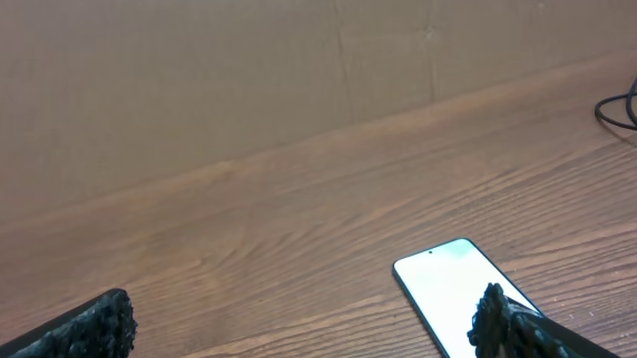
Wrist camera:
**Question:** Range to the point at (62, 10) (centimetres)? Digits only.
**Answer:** 48.9

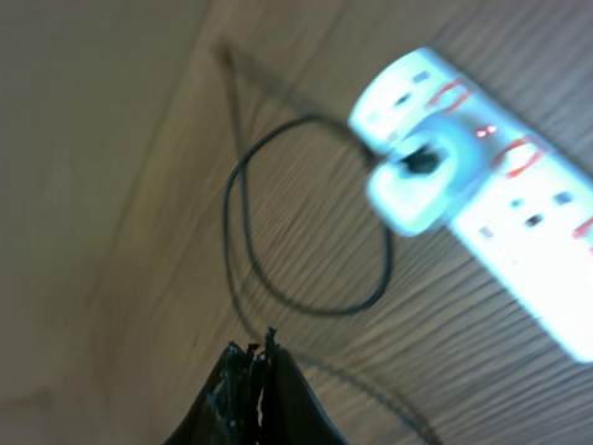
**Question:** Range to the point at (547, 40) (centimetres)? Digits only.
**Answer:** 23.8

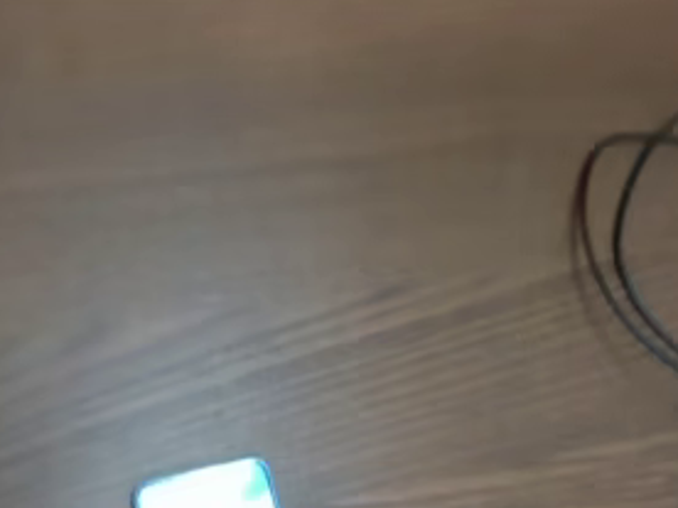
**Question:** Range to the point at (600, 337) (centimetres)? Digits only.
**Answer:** 55.0

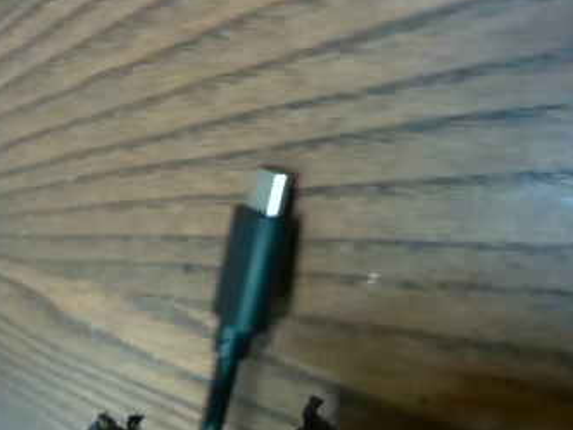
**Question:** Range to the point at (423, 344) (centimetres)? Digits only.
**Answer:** 8.7

